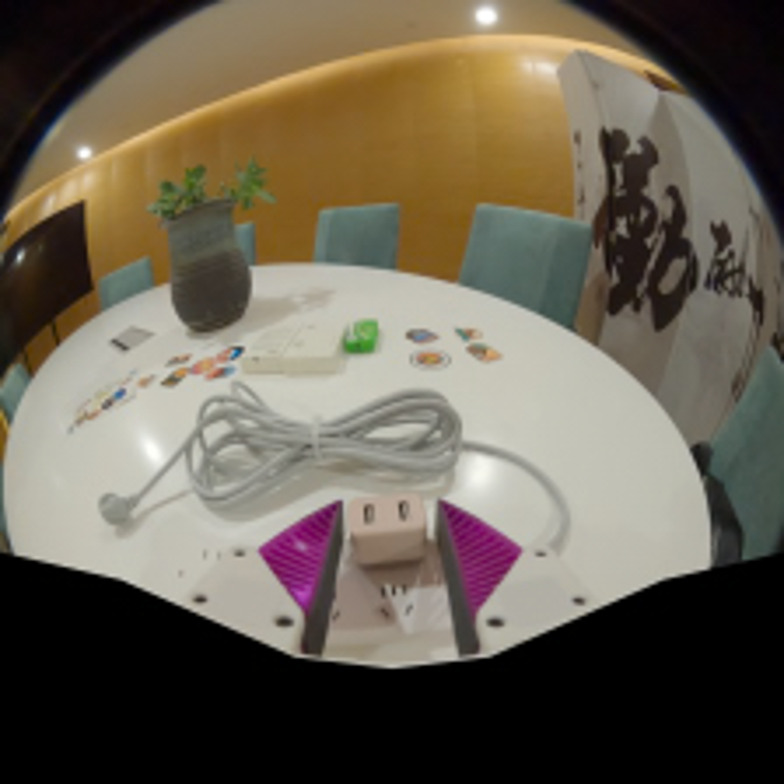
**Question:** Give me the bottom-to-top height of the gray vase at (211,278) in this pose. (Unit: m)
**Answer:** 0.263 meters.

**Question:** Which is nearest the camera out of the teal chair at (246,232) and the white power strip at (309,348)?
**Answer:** The white power strip.

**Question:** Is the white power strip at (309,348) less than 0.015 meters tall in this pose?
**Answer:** No.

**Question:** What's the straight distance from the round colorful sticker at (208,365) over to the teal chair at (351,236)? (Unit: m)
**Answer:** 1.141 meters.

